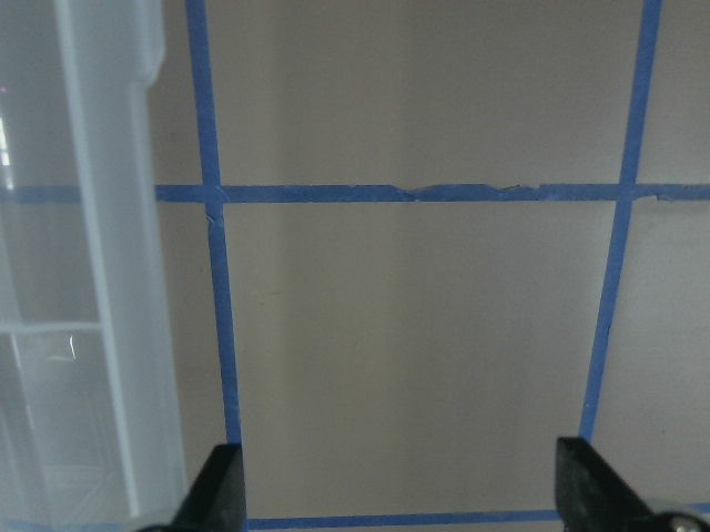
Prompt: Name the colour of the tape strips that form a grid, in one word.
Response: Blue

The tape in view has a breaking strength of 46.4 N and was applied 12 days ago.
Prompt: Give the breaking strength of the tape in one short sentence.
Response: The tape has a breaking strength of 46.4 N.

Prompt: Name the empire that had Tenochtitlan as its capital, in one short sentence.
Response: Tenochtitlan was the capital of the Aztec Empire.

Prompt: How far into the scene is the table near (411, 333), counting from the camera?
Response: 32.9 cm

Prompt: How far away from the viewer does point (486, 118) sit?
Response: 28.8 cm

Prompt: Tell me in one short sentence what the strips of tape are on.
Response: The strips of tape are on a flat beige surface.

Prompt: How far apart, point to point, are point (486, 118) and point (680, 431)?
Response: 26.4 cm

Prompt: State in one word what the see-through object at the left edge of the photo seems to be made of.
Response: Plastic

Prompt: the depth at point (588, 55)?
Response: 28.0 cm

